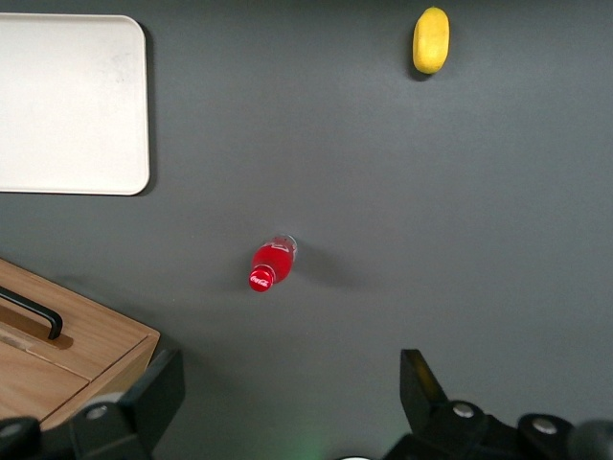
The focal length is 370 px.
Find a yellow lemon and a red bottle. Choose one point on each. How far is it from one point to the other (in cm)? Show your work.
Yellow lemon: at (431, 39), depth ≈ 50.8 cm
Red bottle: at (270, 265), depth ≈ 46.8 cm
Offset across the image ≈ 37.9 cm
Depth offset = 50.8 - 46.8 = 4.0 cm
Distance = √(offset across the image² + depth offset²) = √(37.9² + 4.0²) = 38.1 cm
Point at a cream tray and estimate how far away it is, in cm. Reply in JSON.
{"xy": [72, 106], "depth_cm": 58.1}
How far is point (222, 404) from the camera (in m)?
0.647
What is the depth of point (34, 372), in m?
0.459
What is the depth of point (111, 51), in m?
0.570
